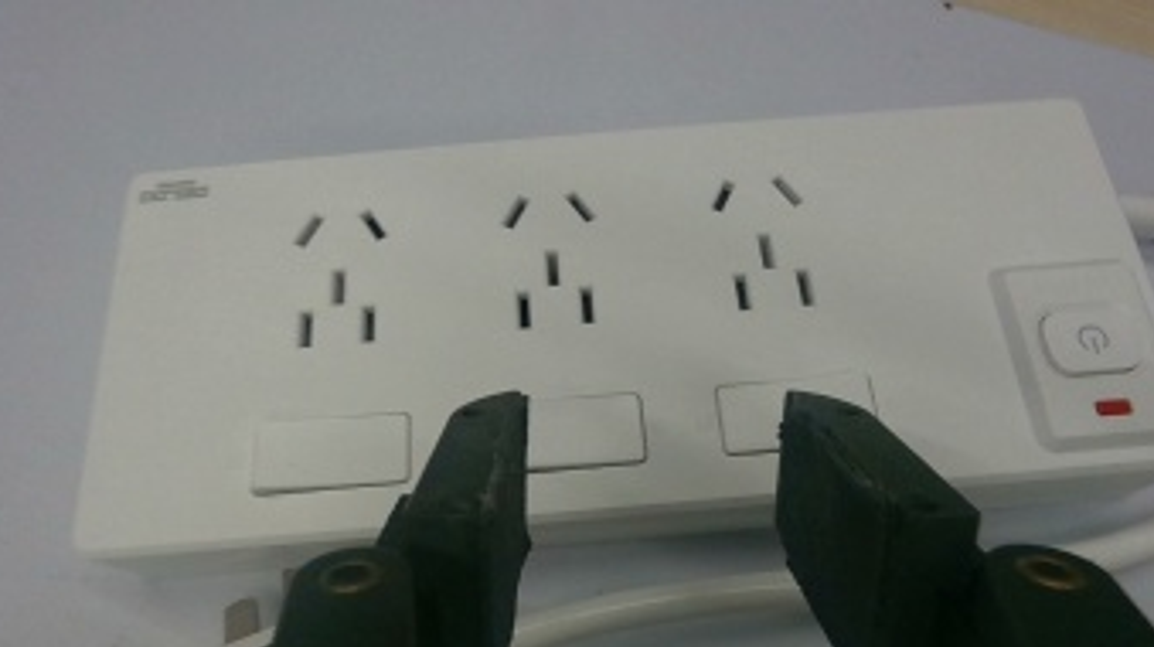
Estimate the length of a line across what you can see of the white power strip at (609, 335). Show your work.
Real span ≈ 20.9 cm
Opposite edges: (100, 377), (1152, 292)
Span in pixels = √((1152 − 100)² + (377 − 292)²) = 1055 px
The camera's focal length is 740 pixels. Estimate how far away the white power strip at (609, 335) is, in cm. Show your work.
Distance from the camera = focal length × real span ÷ span in pixels = 740 × 20.9 ÷ 1055 = 14.7 cm
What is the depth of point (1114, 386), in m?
0.14
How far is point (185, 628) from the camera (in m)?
0.15
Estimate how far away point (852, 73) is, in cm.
19.9
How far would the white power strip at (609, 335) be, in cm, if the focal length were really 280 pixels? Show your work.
Distance from the camera = focal length × real span ÷ span in pixels = 280 × 20.9 ÷ 1055 = 5.5 cm
